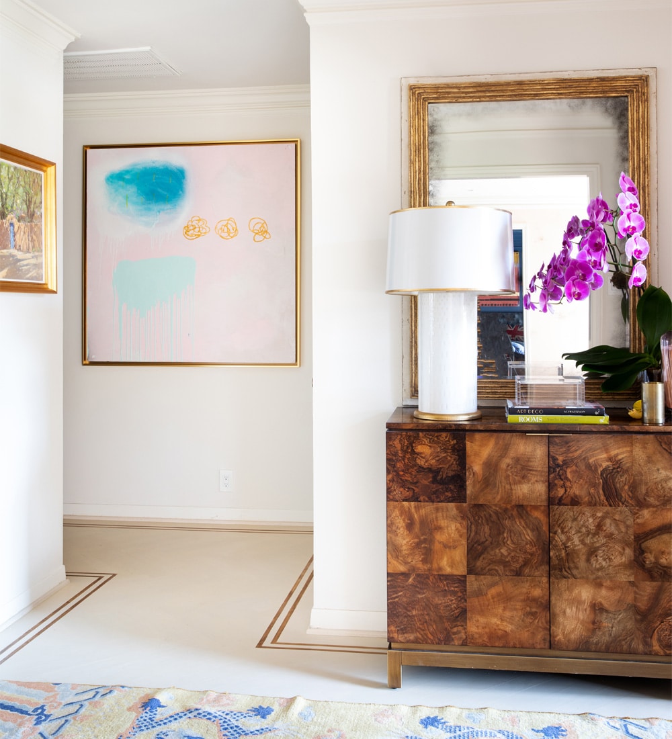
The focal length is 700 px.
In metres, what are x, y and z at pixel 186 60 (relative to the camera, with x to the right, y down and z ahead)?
(-0.73, -1.52, 3.44)

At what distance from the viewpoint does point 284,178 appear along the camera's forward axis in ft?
12.9

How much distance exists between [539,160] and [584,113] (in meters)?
0.22

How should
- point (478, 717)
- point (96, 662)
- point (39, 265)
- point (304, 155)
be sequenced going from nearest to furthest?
point (478, 717) → point (96, 662) → point (39, 265) → point (304, 155)

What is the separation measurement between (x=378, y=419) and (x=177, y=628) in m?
1.09

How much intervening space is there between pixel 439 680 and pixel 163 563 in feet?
5.34

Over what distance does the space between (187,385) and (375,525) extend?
185 centimetres

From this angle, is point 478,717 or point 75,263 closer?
point 478,717

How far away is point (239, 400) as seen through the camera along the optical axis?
4.05 metres

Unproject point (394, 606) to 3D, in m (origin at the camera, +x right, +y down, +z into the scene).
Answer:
(0.18, 0.74, 2.17)

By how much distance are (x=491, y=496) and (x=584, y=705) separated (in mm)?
679

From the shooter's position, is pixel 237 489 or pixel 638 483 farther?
pixel 237 489

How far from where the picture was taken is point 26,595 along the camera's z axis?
9.29ft

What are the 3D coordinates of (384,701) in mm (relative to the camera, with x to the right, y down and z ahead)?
(146, 1004, 2121)

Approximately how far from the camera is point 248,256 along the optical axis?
156 inches

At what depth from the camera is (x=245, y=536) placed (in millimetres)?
3811

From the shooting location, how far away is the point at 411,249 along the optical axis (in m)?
2.17

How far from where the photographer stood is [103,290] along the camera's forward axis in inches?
161

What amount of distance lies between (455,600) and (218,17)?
246 centimetres

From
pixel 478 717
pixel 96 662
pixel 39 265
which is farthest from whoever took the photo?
pixel 39 265

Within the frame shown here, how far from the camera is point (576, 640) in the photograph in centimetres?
210

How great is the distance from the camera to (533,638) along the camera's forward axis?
2.12 metres
